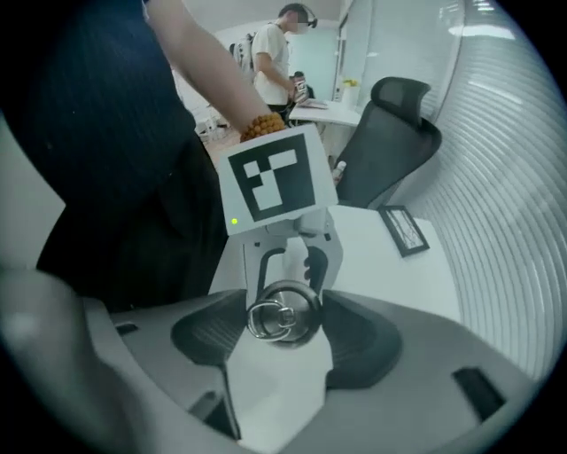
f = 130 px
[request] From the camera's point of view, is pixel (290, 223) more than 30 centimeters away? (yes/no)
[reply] no
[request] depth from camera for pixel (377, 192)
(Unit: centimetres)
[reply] 47.8 centimeters
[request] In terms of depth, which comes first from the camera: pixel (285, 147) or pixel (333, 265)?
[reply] pixel (285, 147)
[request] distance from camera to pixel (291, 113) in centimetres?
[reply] 74.8 centimeters
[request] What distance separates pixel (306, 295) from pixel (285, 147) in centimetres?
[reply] 10.1 centimeters
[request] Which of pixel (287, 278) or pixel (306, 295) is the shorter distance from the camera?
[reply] pixel (306, 295)
